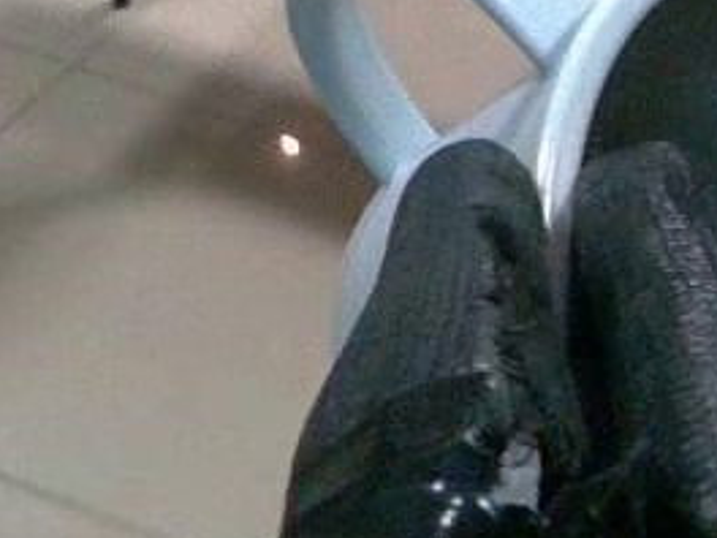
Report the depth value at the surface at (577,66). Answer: 0.094 metres
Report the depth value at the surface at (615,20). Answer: 0.097 metres
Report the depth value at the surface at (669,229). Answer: 0.074 metres
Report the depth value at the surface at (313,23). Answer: 0.137 metres
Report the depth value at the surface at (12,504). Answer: 0.908 metres
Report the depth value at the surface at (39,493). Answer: 0.915 metres
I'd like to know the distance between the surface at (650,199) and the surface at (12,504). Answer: 0.897 metres
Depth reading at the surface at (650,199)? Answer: 0.077 metres
